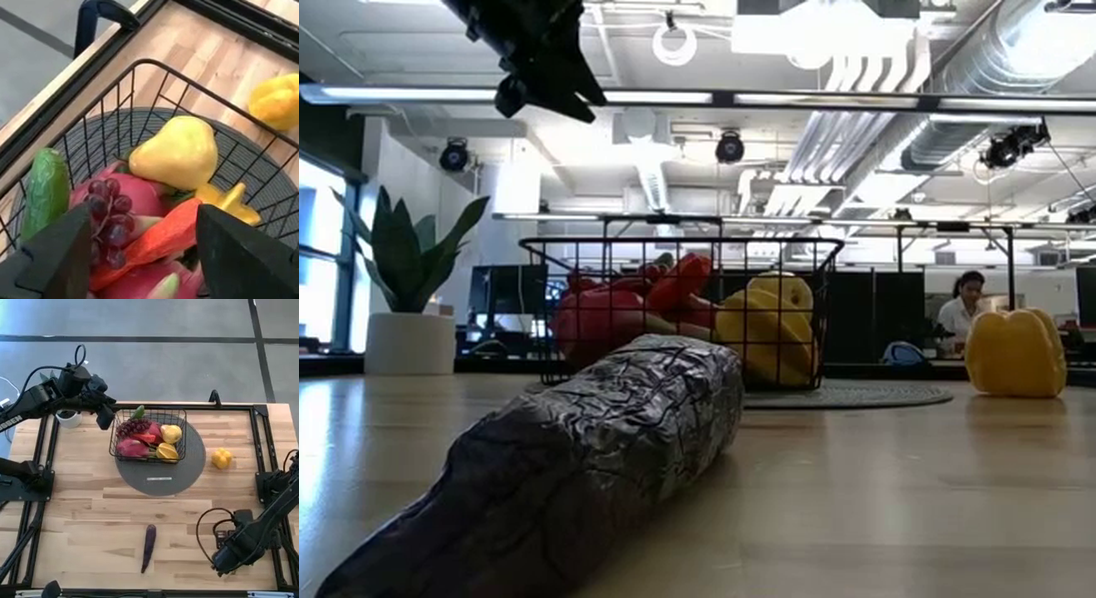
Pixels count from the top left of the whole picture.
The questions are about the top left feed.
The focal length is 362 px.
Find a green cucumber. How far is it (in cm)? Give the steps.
Location: (47, 188)
Endpoints: (25, 193), (68, 197)
Apparent size = sqrt((68 - 25)^2 + (197 - 193)^2) = 43 px
Physical size ≈ 3.6 cm
Distance from the camera = focal length * physical size / apparent size = 362 * 3.6 / 43 = 30.3 cm
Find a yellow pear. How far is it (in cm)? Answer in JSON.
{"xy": [173, 155], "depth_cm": 36.5}
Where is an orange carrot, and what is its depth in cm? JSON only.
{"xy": [148, 241], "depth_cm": 30.6}
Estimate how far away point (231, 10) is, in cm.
66.6
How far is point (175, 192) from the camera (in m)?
0.389
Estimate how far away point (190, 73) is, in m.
0.568
